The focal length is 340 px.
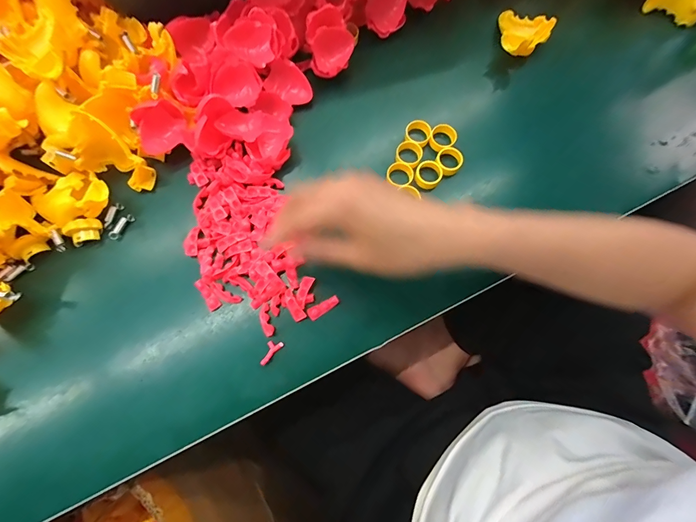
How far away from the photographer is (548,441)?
0.320m

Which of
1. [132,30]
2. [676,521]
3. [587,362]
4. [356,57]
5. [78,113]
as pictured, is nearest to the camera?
[676,521]

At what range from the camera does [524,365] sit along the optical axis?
485mm

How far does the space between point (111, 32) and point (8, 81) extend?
98 millimetres

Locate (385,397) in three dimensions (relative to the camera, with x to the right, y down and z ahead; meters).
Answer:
(0.048, 0.178, 0.448)

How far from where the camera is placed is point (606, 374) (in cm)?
45.2

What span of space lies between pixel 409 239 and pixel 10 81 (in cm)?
37.1

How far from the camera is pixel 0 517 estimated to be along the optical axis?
1.680 feet

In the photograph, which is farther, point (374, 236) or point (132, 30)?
point (132, 30)

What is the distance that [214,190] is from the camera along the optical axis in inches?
12.99

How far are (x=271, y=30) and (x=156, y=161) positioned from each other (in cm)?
17.0

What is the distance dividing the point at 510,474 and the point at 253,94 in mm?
426

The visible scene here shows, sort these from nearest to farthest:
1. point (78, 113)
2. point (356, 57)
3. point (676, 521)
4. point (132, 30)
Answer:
point (676, 521) → point (78, 113) → point (132, 30) → point (356, 57)

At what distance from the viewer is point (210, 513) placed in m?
0.359

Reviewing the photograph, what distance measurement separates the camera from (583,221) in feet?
0.848

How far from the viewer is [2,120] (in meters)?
0.279

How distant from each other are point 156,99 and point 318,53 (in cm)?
16.0

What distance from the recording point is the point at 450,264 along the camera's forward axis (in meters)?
0.228

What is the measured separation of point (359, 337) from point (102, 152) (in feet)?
0.972

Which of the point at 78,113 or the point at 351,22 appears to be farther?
the point at 351,22

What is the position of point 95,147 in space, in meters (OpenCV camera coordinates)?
(-0.232, -0.104, 0.316)

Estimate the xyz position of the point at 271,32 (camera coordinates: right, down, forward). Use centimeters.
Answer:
(-7.3, -21.7, 32.8)
